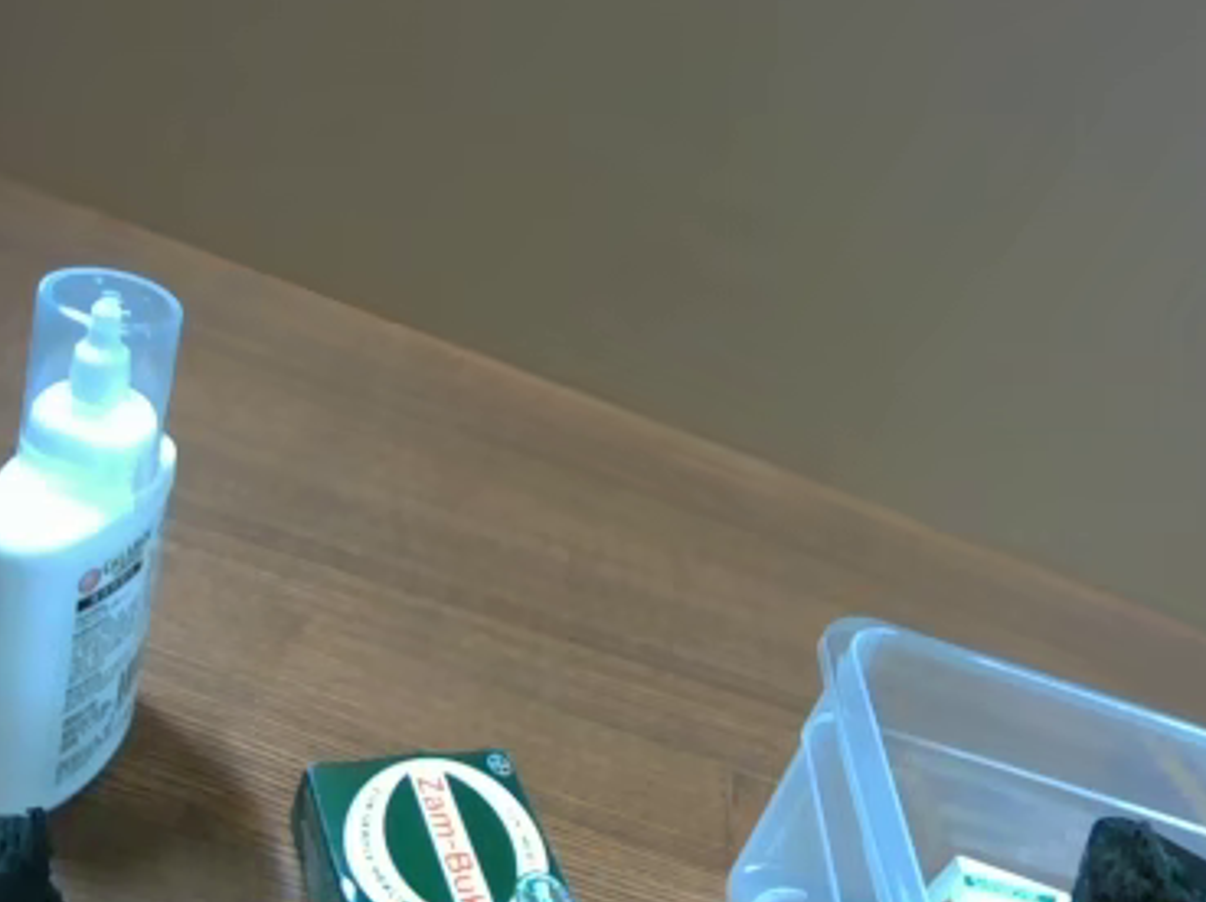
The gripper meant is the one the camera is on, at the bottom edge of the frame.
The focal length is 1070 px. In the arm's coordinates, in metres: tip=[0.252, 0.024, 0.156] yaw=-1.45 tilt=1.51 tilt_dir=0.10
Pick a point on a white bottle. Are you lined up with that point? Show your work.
White bottle: at (80, 495)
Spot straight below the gripper: below the image
Error right in the image ≈ -0.088 m
Error up in the image ≈ 0.134 m
Image right, in the arm's axes = (cos(yaw), sin(yaw)) = (cos(-1.45), sin(-1.45)) = (0.121, -0.993)
Image up, in the arm's axes = (-sin(yaw), cos(yaw)) = (0.993, 0.121)
Move = error right × image right + error up × image up = -0.088 × (0.121, -0.993) + 0.134 × (0.993, 0.121) = (0.122, 0.104) m
Target = tip + move = (0.252, 0.024) + (0.122, 0.104) = (0.374, 0.128) m
Distance to move = √(0.122² + 0.104²) = 0.160 m
Lined up (within 0.02 m)? 0.160 ≥ 0.02, so no
